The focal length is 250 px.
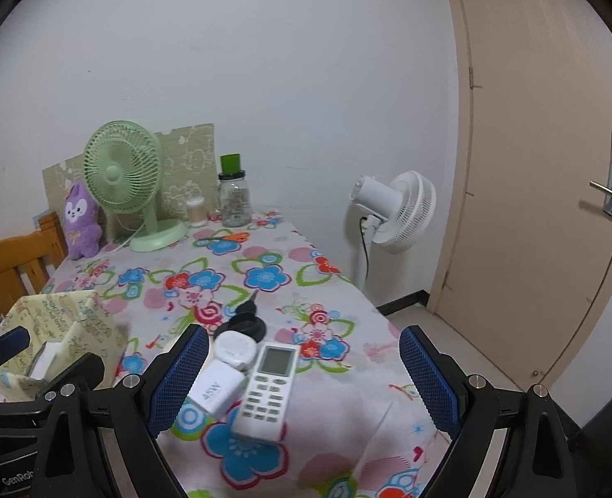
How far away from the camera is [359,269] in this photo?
108.3 centimetres

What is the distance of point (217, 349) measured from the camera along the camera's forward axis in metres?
0.261

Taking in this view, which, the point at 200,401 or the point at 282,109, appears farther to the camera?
the point at 282,109

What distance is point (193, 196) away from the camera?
2.288 ft

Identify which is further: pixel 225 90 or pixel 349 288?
pixel 225 90

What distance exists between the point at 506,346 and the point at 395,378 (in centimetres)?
111.6

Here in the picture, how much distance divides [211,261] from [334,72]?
699 mm

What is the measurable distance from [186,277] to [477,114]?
1.224 metres

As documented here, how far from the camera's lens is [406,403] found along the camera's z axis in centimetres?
20.7

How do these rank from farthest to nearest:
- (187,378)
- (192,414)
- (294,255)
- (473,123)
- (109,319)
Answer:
(473,123) → (294,255) → (109,319) → (192,414) → (187,378)

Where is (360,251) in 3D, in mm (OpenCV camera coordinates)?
(229, 8, 1044)

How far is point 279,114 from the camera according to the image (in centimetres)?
69.3

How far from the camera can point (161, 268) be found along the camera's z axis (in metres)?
0.462

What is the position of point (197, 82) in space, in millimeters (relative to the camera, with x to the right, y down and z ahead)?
(-303, -471, 557)

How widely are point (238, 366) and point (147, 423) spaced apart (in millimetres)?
212

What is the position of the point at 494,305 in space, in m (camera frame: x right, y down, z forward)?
(0.892, 0.258, 0.939)

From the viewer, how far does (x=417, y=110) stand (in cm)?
86.1

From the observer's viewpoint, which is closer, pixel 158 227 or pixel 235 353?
pixel 235 353

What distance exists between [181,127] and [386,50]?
2.526 ft

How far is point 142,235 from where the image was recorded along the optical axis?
56.9cm

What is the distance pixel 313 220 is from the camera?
896mm

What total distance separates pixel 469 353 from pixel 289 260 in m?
1.169

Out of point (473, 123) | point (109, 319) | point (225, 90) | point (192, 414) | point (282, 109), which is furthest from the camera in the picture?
point (473, 123)
